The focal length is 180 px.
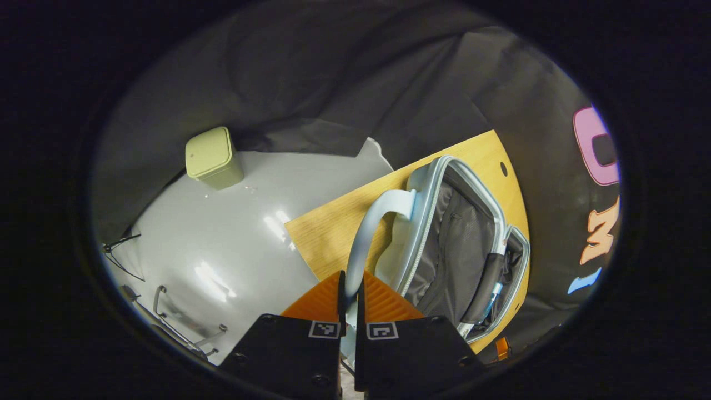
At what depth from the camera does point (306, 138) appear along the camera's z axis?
2.326 feet

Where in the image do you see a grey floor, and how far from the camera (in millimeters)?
(221, 233), 617 millimeters

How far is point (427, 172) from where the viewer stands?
15.7 centimetres

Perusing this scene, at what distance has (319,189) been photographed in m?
0.802

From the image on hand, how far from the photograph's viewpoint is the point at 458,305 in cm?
17.7

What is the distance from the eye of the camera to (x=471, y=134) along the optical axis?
1.747ft

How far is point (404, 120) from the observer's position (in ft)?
2.361

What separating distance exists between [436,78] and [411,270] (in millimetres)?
720

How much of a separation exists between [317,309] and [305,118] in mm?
693

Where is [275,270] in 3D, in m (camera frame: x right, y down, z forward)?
(-0.359, 0.341, 0.687)

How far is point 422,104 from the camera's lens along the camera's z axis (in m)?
0.595

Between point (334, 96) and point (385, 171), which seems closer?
point (334, 96)

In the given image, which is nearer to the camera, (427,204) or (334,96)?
(427,204)

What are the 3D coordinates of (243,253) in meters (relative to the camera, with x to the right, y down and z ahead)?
(-0.495, 0.252, 0.642)

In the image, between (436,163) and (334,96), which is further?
(334,96)

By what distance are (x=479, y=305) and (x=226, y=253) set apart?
0.883 meters

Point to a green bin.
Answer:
(214,157)

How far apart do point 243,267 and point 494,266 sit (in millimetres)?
866

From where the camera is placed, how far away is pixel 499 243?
211 mm
